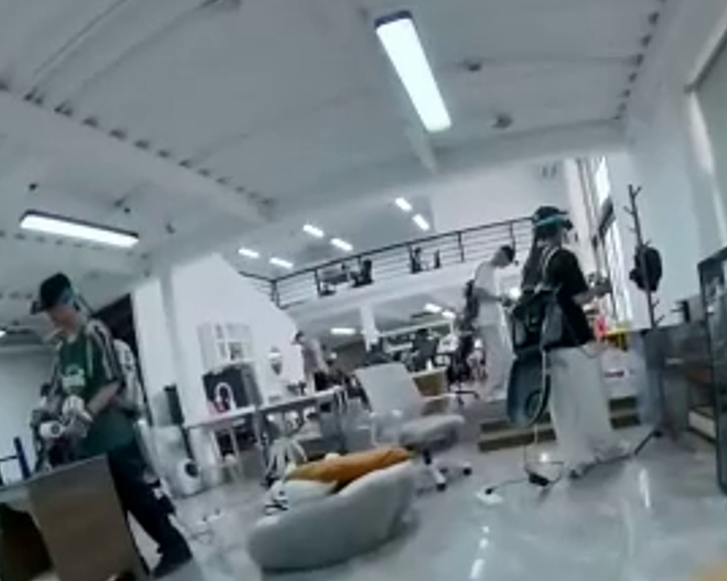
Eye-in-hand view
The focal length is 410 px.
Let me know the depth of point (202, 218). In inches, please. approximately 180.8 in
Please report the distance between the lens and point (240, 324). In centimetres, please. approximately 573.9 cm
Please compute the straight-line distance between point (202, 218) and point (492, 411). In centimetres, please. approximately 349.0 cm
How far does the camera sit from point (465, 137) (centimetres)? approximately 372.1 cm
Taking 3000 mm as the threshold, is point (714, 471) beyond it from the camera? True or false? false
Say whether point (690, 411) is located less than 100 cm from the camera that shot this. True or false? false
